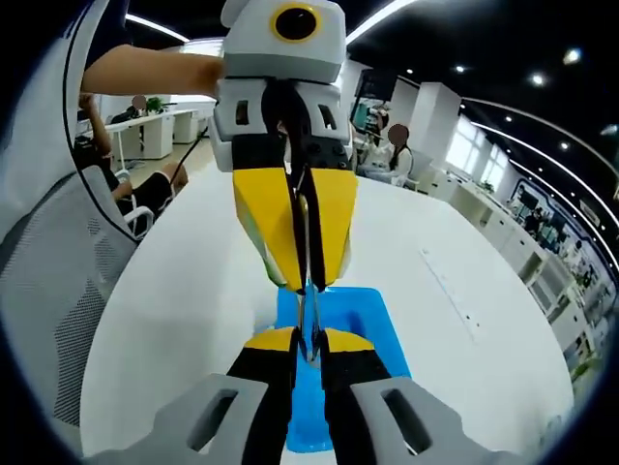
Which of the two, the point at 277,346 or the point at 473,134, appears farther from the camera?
the point at 473,134

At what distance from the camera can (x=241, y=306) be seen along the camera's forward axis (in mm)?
234

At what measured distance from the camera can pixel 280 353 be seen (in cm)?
7.7

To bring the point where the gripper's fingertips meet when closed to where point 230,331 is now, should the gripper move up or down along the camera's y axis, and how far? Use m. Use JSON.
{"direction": "down", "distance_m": 0.045}

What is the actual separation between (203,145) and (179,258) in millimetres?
3910

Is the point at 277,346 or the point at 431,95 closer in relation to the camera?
the point at 277,346

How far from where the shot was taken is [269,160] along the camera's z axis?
8.2cm

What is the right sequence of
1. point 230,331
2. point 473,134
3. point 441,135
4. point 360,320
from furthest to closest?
point 473,134 > point 441,135 > point 360,320 > point 230,331

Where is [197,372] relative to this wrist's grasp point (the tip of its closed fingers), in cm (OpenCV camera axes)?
(-11.9, 7.5, 2.5)

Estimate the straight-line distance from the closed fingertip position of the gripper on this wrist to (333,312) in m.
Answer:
0.131

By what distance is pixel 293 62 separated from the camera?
0.094 meters

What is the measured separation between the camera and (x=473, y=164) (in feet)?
12.941

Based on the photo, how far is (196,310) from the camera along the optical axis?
0.209m

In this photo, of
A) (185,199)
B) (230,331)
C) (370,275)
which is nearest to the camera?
(230,331)

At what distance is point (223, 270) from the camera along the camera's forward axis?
0.272 metres

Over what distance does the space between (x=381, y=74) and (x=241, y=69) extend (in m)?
1.969

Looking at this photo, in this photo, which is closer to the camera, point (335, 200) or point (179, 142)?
point (335, 200)

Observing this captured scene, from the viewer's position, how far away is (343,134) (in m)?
0.101

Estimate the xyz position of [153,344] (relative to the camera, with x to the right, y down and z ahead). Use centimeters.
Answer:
(-17.4, 11.8, 15.2)

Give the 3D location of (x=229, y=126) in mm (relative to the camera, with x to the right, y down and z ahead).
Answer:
(-40, -54, 83)

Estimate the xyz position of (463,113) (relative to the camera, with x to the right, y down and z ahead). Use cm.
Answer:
(368.8, -298.6, 323.5)

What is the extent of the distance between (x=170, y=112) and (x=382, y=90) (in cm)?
330.5

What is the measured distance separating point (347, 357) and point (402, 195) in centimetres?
84.2

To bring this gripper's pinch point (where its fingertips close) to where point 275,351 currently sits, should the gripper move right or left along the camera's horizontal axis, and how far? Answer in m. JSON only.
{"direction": "left", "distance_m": 0.020}

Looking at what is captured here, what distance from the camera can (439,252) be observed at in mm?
470

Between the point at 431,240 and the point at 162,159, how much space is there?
3.530m

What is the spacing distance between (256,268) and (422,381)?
284 millimetres
